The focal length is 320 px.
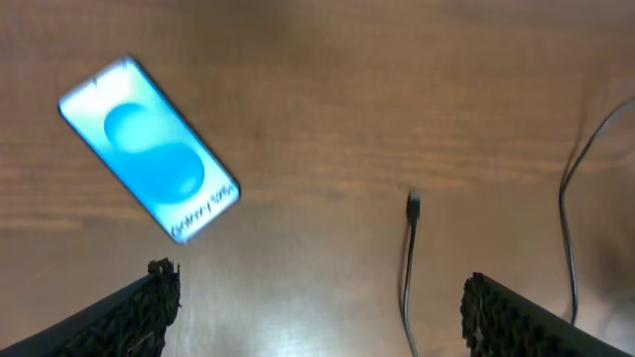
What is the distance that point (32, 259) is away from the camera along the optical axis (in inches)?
10.56

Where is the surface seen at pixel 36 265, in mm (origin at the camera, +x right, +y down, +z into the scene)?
(-239, 73, 269)

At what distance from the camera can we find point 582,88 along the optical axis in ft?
1.41

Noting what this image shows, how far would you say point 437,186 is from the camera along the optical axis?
368 millimetres

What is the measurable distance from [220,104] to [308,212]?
5.36 inches

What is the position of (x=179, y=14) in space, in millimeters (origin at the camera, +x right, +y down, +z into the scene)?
(-133, -155, 301)

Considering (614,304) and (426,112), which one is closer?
(426,112)

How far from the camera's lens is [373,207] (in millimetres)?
347

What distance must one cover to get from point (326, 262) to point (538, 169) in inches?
11.69

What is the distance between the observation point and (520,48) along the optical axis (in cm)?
40.4

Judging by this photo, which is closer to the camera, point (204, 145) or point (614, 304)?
point (204, 145)

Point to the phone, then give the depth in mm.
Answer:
(149, 149), 287 mm

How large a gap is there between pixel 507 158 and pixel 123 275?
435 mm

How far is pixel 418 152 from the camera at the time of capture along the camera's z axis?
0.36 m

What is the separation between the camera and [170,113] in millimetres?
292

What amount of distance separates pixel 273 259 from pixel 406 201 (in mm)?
156

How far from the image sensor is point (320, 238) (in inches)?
13.07
